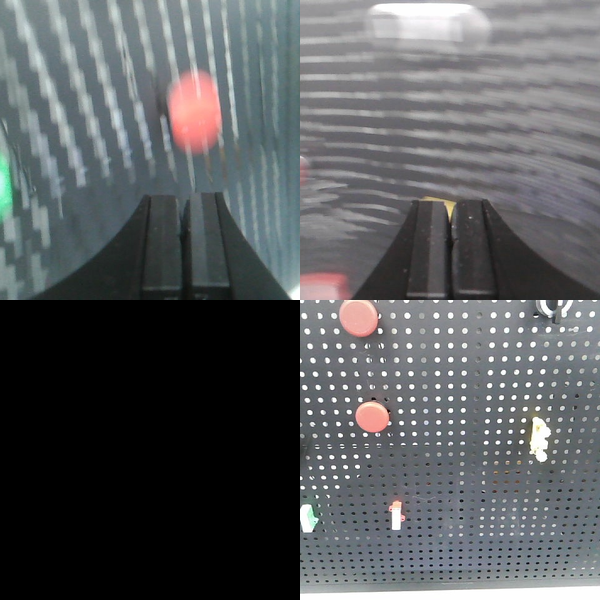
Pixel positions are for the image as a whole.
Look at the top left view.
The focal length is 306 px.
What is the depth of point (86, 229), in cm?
21.3
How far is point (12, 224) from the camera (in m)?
0.19
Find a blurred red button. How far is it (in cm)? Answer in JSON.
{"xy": [194, 112], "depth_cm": 20.3}
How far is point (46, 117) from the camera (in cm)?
18.0
